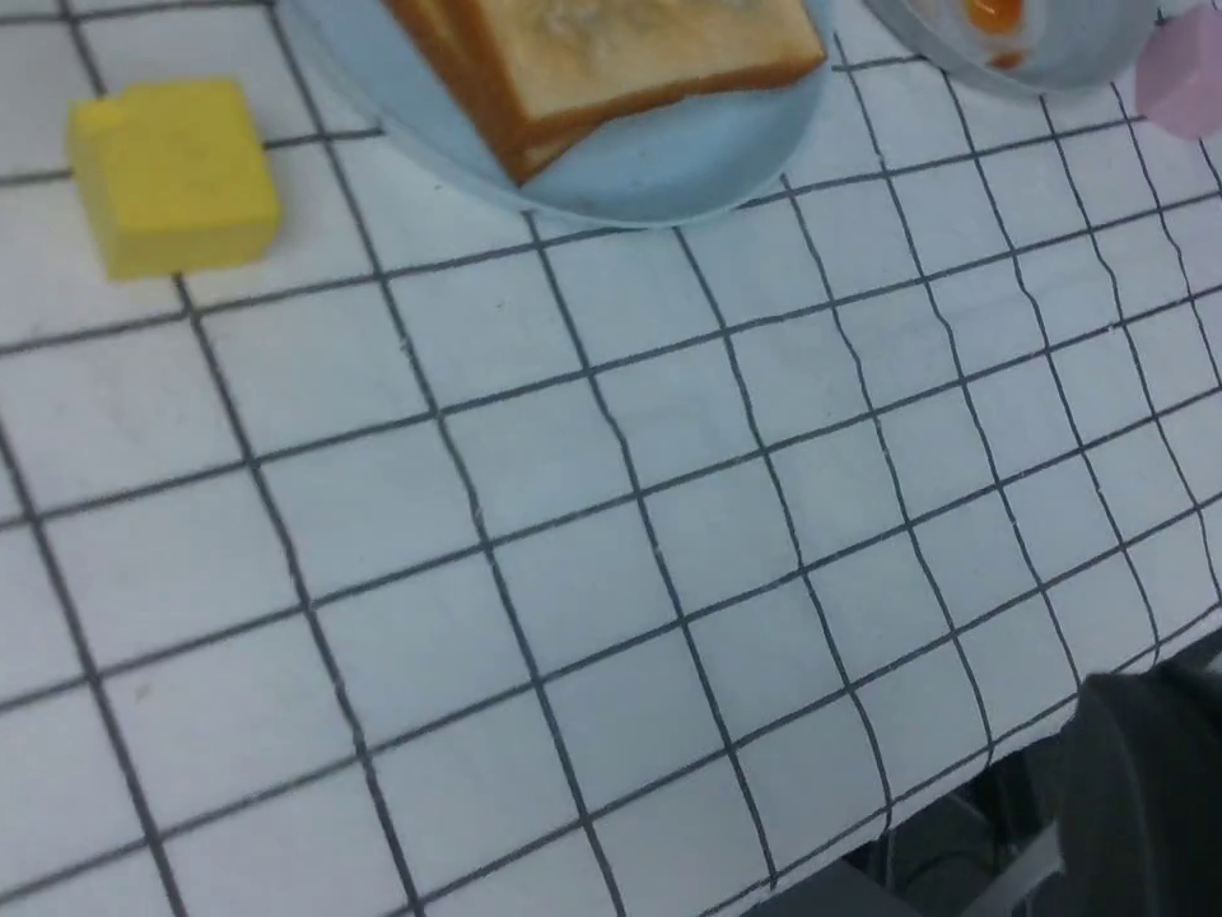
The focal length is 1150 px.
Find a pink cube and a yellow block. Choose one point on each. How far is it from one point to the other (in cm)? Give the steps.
Pink cube: at (1199, 61), depth ≈ 49.1 cm
Yellow block: at (175, 186), depth ≈ 24.8 cm
Offset across the image ≈ 34.3 cm
Depth offset = 49.1 - 24.8 = 24.3 cm
Total distance = √(offset across the image² + depth offset²) = √(34.3² + 24.3²) = 42.0 cm
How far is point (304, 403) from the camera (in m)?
0.289
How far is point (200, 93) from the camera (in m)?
0.255
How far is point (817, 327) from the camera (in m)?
0.390
